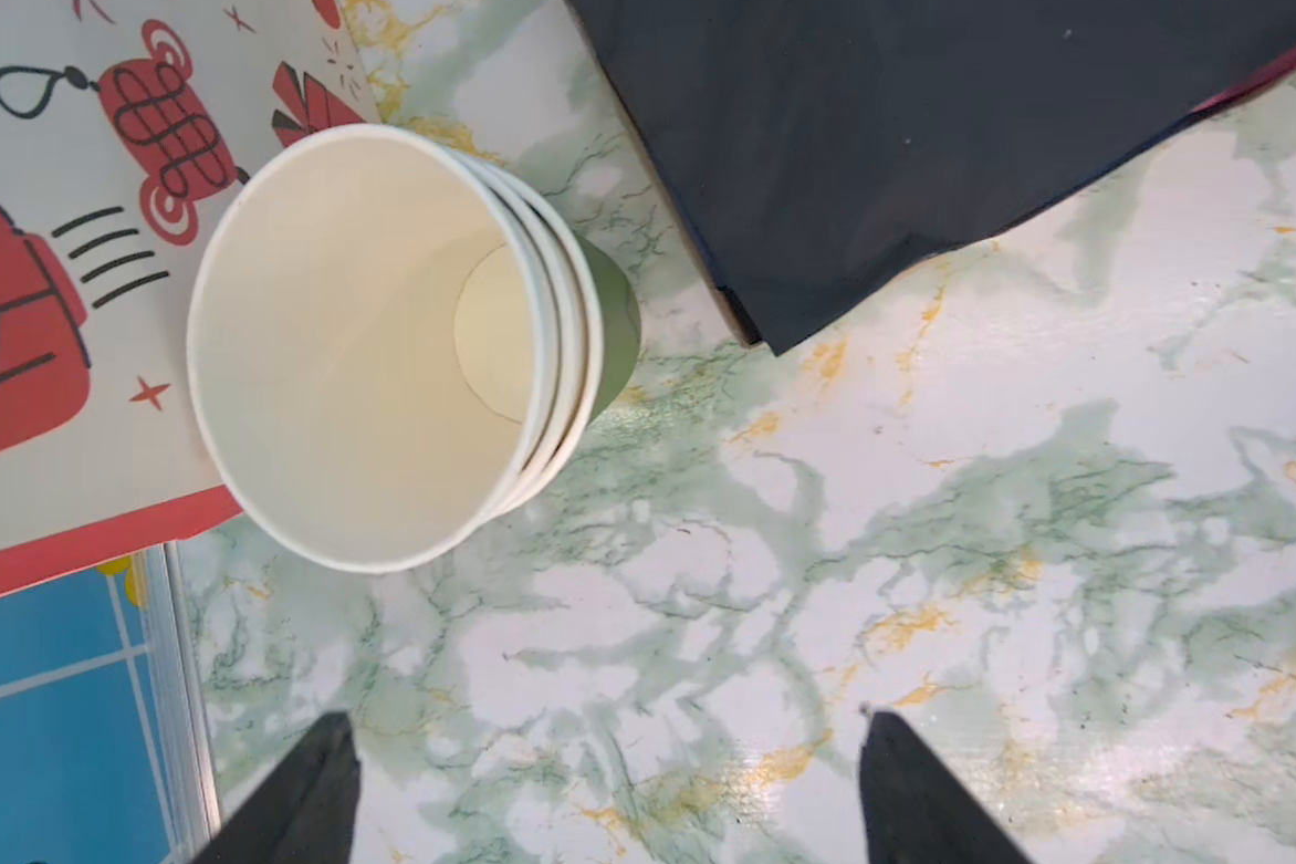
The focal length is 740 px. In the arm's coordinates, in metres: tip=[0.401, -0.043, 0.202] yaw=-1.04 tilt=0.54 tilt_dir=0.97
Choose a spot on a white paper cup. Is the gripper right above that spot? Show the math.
White paper cup: at (288, 347)
Spot straight below the gripper: (719, 482)
Gap right in the picture ≈ -0.100 m
Gap up in the picture ≈ 0.049 m
Picture right, in the arm's axes = (cos(yaw), sin(yaw)) = (cos(-1.04), sin(-1.04)) = (0.506, -0.862)
Picture up, in the arm's axes = (-sin(yaw), cos(yaw)) = (0.862, 0.506)
Move = gap right * picture right + gap up * picture up = -0.100 * (0.506, -0.862) + 0.049 * (0.862, 0.506) = (-0.008, 0.111) m
Target = tip + move = (0.401, -0.043) + (-0.008, 0.111) = (0.393, 0.068) m
Length of the move = sqrt((-0.008)^2 + 0.111^2) = 0.111 m
Lined up (within 0.02 m)? 0.111 >= 0.02, so no
